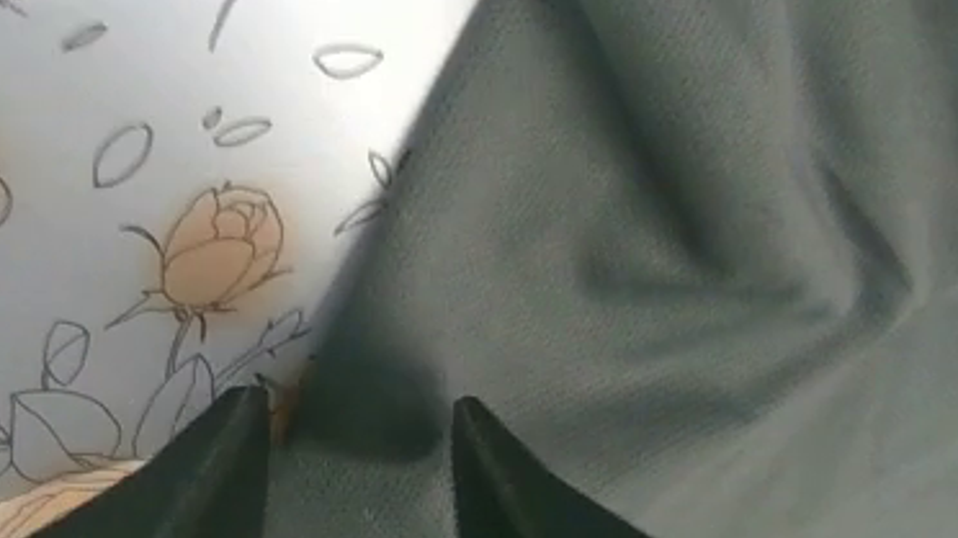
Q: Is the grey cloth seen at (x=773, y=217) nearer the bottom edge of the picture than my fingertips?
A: no
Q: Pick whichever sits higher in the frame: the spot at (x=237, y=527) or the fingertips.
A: the fingertips
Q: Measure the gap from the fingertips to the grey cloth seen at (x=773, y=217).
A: 7.0 cm
